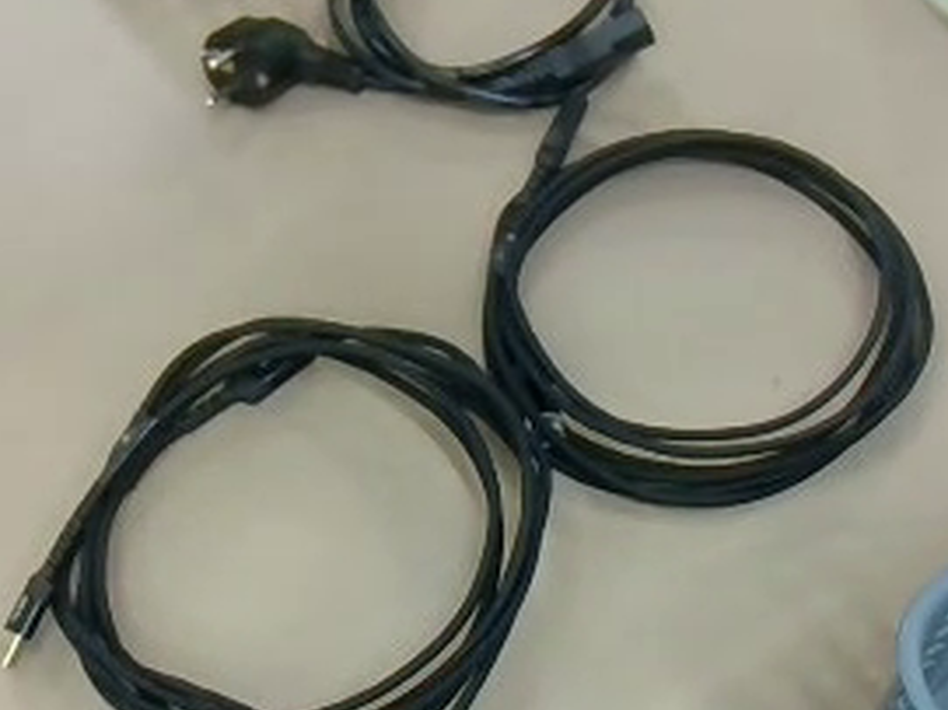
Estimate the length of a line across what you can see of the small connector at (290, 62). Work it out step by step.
Actual size: about 6.3 cm
Edges: (204, 62), (351, 62)
Size in pixels = 351 - 204 = 147 px
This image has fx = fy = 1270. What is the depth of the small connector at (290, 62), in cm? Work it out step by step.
Depth = focal length * actual size / size in pixels = 1270 * 6.3 / 147 = 54.4 cm
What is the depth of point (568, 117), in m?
0.49
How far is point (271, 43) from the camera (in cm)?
50.8
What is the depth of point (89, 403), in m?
0.47
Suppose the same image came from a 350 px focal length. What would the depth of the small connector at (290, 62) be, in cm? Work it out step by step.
Depth = focal length * actual size / size in pixels = 350 * 6.3 / 147 = 15.0 cm
